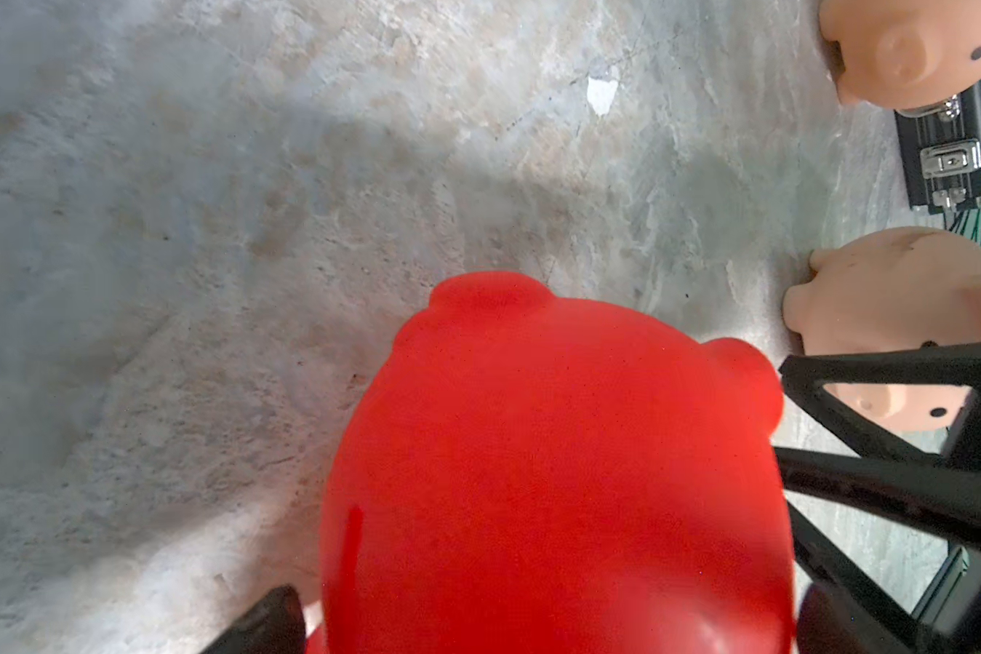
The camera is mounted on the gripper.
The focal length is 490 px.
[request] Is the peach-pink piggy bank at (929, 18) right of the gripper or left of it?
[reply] right
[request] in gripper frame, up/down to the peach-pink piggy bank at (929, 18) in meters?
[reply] 0.108 up
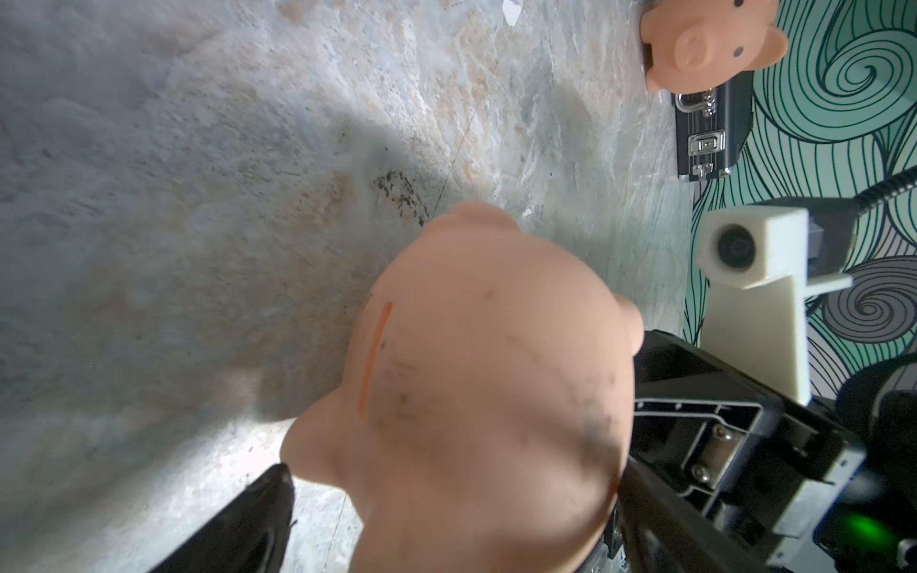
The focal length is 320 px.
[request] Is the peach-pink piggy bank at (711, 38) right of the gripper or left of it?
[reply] right
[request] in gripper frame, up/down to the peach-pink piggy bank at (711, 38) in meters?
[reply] 0.150 up
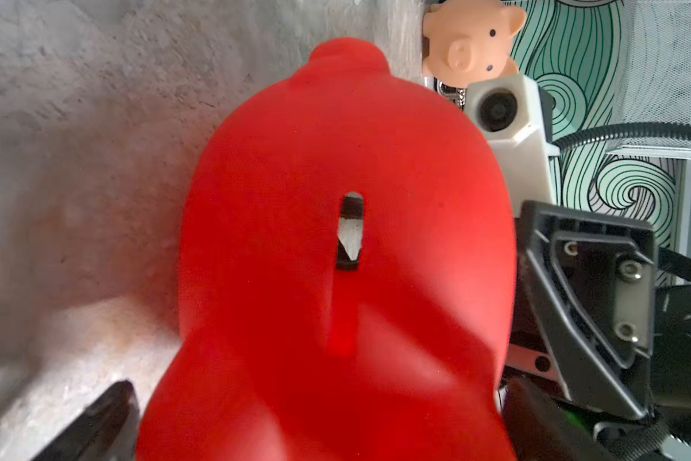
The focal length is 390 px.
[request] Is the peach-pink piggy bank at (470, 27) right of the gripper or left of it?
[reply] right
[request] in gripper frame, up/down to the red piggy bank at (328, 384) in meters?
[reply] 0.019 up
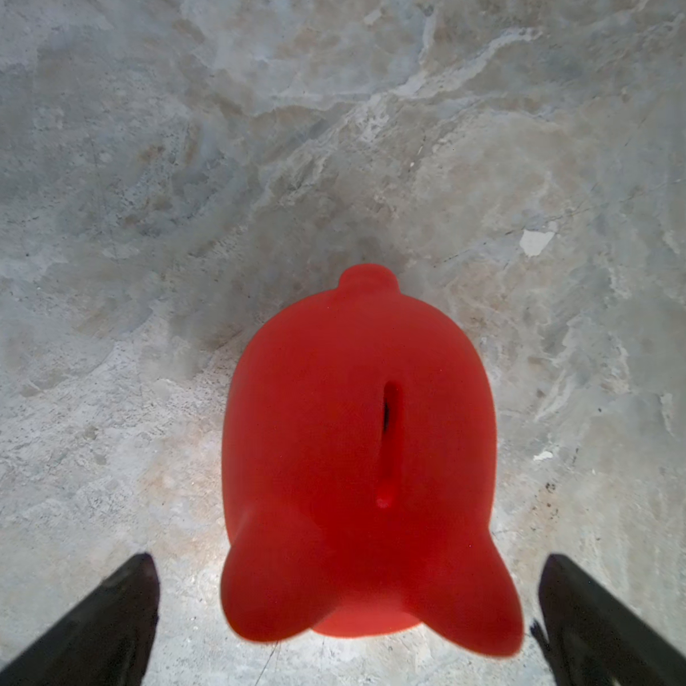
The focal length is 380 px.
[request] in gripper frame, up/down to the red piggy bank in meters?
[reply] 0.019 up
